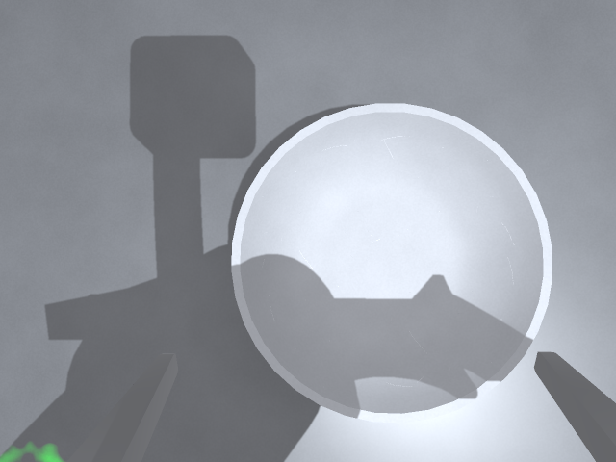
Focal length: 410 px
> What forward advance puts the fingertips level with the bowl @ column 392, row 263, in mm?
Approx. 62 millimeters.
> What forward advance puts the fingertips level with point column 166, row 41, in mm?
Approx. 109 millimeters.
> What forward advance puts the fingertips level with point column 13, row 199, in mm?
Approx. 81 millimeters.
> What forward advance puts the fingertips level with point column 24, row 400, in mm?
Approx. 45 millimeters.
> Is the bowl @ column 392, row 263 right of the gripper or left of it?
Right, no doubt.
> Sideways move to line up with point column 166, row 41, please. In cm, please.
About 7.3 centimeters to the left, I think.
